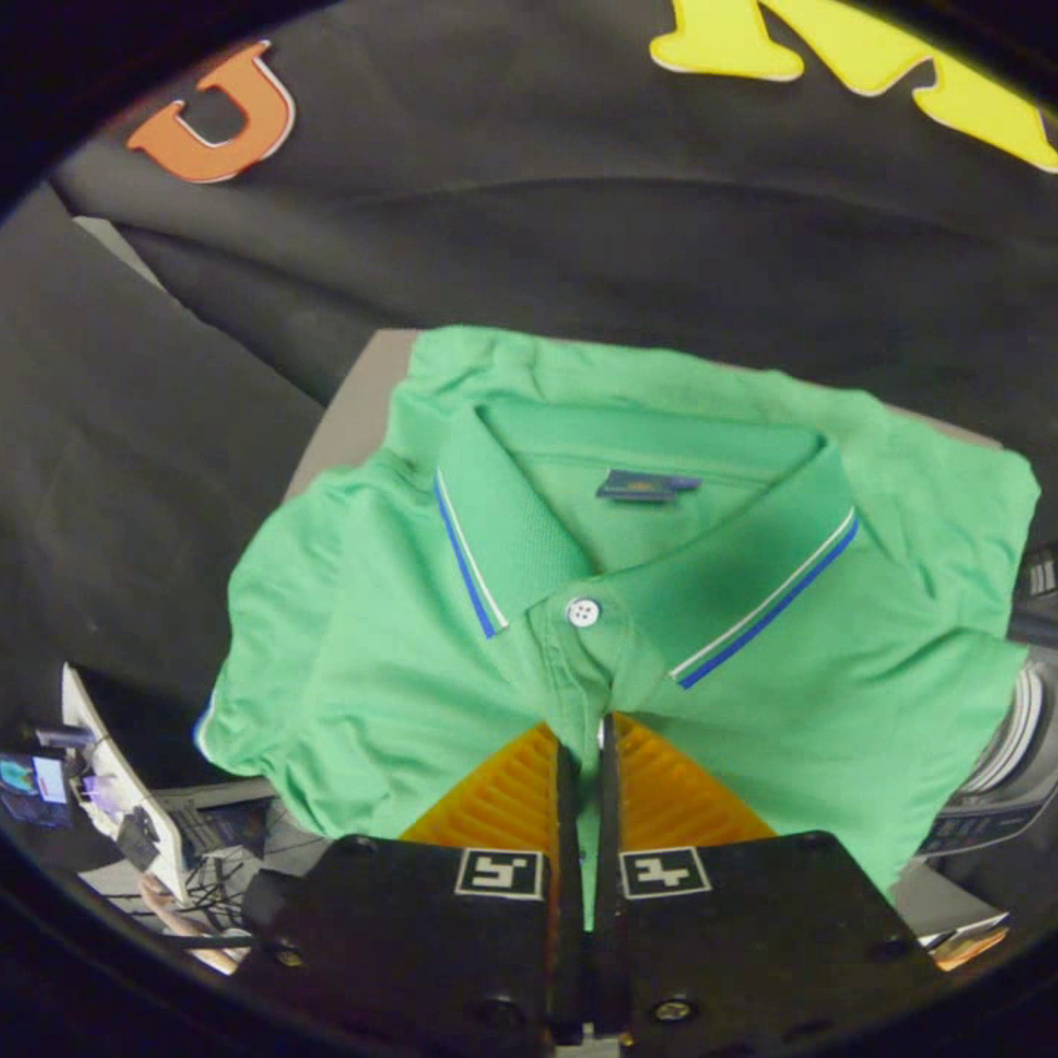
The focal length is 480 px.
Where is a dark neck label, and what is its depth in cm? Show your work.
Location: (648, 485)
Edge pixels: (603, 484), (691, 492)
Apparent span = sqrt((691 - 603)**2 + (492 - 484)**2) = 88 px
True span ~ 3.4 cm
Distance from the camera = focal length * true span / apparent span = 480 * 3.4 / 88 = 18.5 cm
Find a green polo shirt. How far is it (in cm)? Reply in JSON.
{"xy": [639, 617], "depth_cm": 16.0}
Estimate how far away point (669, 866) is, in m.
0.062
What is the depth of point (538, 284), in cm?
56.1
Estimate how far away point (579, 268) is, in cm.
51.9
